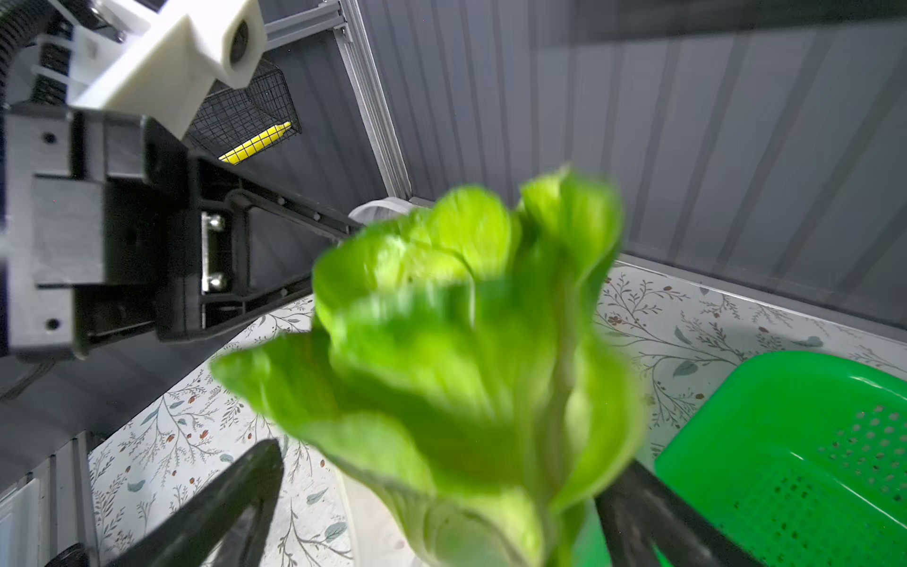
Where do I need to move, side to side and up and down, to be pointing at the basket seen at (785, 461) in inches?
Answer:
To center the basket seen at (785, 461) on the tool axis, the gripper moves 12.7 inches to the right and 7.3 inches down.
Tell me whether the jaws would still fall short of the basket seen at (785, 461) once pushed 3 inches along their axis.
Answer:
yes
